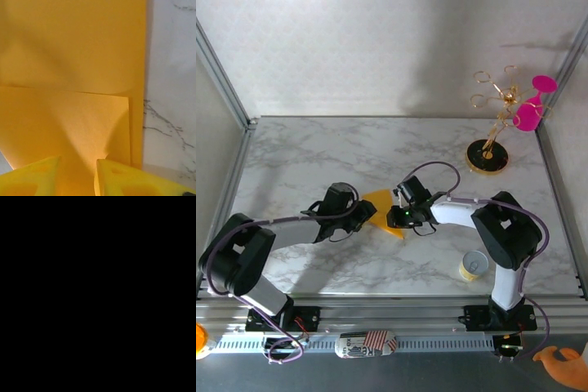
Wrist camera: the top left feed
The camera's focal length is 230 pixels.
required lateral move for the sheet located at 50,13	left
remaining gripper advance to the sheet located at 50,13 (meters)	0.030
